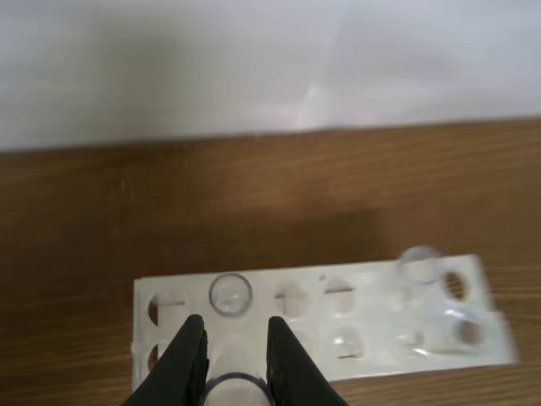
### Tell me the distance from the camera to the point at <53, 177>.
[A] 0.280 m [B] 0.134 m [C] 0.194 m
A

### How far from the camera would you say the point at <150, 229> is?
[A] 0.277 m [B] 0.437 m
A

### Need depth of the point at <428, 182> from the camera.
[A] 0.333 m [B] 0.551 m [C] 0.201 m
A

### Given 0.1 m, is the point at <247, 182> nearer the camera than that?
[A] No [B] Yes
A

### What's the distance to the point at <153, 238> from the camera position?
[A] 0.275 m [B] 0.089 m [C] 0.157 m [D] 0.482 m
A

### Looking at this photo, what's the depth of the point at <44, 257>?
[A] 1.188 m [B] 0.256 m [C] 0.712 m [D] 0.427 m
B

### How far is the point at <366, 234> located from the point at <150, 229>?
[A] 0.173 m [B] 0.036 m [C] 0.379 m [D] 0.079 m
A

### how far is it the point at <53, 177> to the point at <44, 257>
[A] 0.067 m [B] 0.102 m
A

